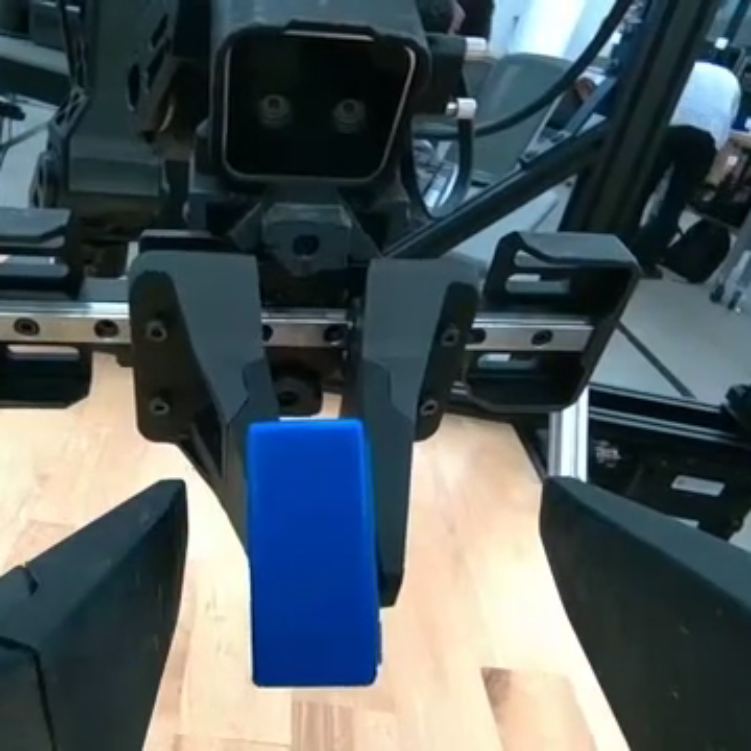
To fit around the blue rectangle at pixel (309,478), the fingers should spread 2 cm.
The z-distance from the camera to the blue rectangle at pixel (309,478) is 11 cm.
